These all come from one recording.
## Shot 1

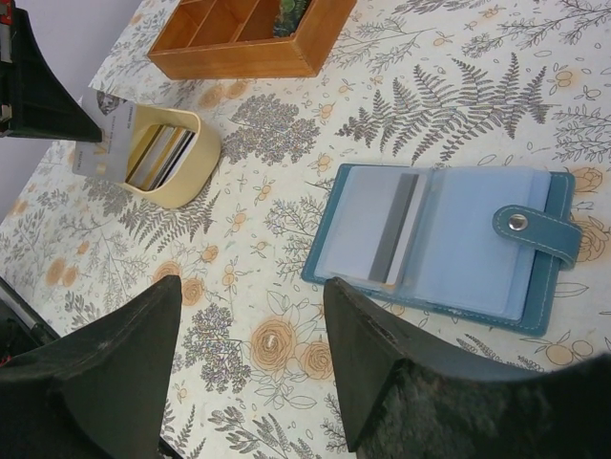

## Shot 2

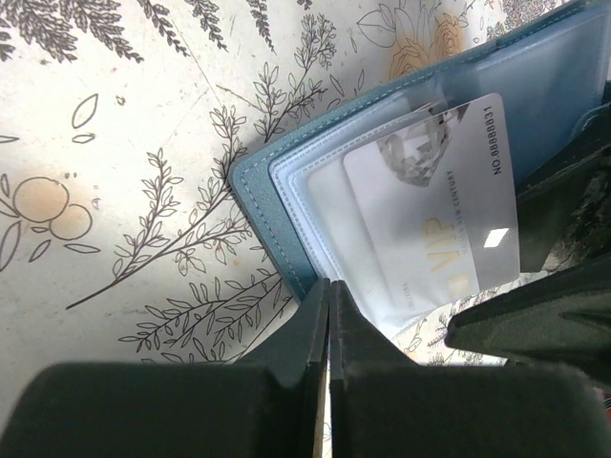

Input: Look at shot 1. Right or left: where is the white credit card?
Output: left
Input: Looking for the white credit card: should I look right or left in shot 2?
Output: right
